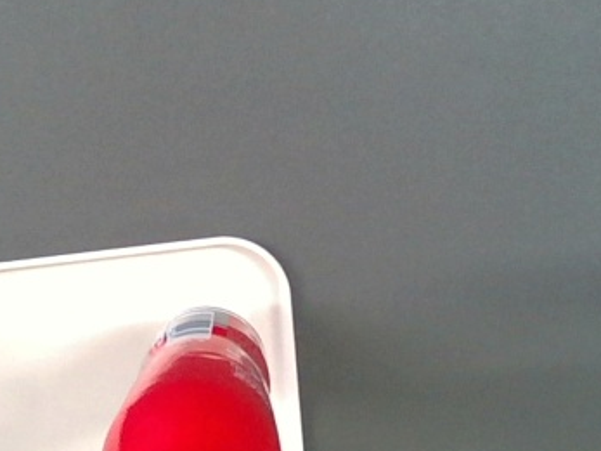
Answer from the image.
* **the point at 485,262 camera range:** 38.3 cm
* **foreground pick, the bottle at 191,429 vs the point at 59,52:** The bottle at 191,429
* **range to the point at 58,335:** 34.0 cm
* **the point at 345,39 depth from viewpoint:** 34.6 cm
* **straight-line distance the bottle at 191,429 to the point at 58,335:** 21.1 cm
* **the point at 155,45 depth value:** 32.7 cm
* **the point at 433,120 z-depth:** 36.3 cm
